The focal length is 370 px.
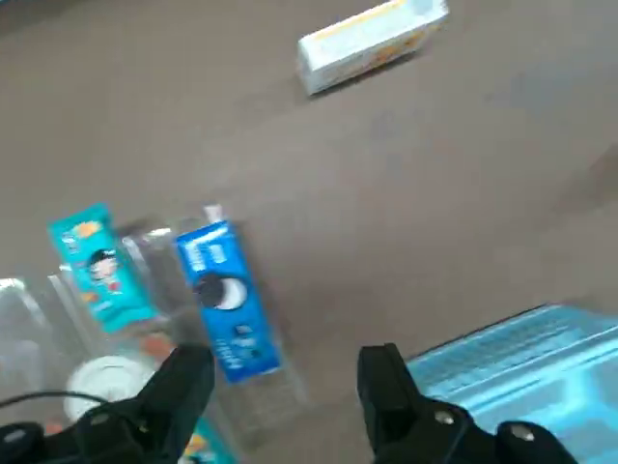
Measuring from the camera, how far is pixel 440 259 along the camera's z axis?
1.681ft

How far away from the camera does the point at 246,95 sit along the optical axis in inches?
18.92

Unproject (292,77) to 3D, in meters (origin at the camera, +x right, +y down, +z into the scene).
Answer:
(-0.026, -0.205, 0.483)

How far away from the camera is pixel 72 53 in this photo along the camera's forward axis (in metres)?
0.463

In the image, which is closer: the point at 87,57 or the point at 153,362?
the point at 153,362

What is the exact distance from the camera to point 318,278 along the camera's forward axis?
0.502 meters

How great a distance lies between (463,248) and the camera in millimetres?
514

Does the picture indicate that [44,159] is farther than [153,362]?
Yes

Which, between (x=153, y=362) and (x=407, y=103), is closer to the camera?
(x=153, y=362)

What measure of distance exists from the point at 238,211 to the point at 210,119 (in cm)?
12.3

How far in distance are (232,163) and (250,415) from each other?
1.115 ft

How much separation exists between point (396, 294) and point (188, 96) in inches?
14.87

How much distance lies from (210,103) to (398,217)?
0.287m

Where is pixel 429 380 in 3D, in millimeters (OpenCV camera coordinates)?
(136, 168, 433)

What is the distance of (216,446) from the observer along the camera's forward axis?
387 mm

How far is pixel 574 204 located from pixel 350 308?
1.142 ft

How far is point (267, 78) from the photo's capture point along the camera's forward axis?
481mm

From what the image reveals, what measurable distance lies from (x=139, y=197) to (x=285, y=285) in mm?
220

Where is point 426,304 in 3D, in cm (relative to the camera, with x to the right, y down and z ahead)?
(15.8, 9.4, 51.5)

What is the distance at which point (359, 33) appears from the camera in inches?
15.36

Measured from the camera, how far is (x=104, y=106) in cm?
46.9
